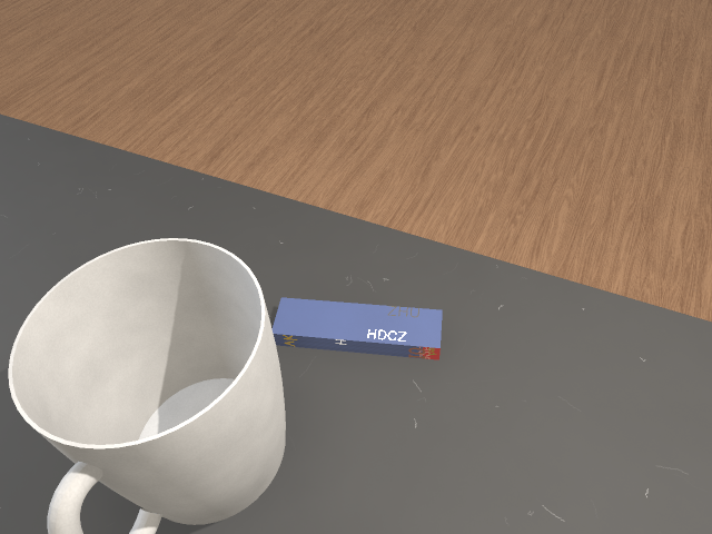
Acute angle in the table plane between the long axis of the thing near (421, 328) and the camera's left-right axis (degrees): 8
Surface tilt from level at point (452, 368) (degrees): 0
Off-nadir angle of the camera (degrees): 42
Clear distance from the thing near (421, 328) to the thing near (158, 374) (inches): 1.0
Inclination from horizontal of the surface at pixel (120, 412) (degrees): 83
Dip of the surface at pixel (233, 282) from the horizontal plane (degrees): 88
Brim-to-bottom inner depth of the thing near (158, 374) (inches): 4.1
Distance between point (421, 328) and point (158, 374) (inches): 5.7
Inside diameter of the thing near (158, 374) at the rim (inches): 3.7
